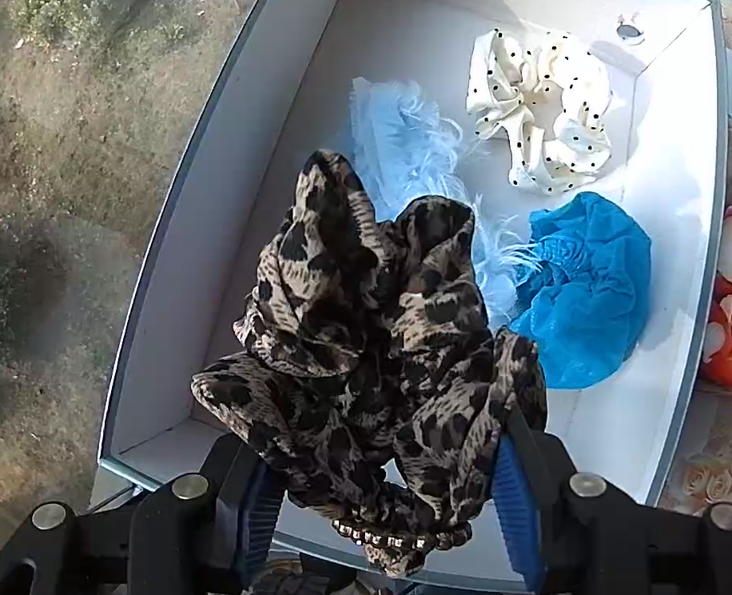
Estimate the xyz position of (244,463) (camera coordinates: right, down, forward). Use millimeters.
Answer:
(-23, 31, 86)

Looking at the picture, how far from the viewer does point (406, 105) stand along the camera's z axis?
217 millimetres

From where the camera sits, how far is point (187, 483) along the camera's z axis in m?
0.079

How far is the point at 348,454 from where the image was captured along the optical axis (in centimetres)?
10.0

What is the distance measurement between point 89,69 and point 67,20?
10.26 inches

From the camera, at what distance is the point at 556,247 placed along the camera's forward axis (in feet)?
0.663

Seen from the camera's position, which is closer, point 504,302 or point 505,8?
point 504,302

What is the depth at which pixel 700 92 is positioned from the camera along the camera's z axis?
18.0cm

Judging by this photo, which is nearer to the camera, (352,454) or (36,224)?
(352,454)

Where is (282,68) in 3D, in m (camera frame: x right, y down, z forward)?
(-0.042, -0.111, 0.219)

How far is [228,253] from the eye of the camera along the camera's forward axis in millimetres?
239

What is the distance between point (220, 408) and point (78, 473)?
1.259 m

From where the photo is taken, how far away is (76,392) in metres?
1.052

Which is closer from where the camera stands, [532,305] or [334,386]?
[334,386]

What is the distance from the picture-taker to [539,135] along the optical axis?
0.231 meters

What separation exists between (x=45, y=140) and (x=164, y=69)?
399 millimetres

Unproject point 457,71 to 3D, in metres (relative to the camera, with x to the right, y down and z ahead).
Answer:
(0.052, -0.130, 0.259)

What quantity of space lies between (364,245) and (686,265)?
160 mm

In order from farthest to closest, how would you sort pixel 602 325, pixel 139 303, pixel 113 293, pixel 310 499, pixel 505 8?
pixel 113 293 → pixel 505 8 → pixel 602 325 → pixel 139 303 → pixel 310 499

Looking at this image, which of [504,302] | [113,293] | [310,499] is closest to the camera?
[310,499]

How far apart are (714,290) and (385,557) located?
0.189 meters

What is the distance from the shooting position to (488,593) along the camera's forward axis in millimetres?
416

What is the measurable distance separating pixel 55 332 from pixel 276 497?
1238 millimetres
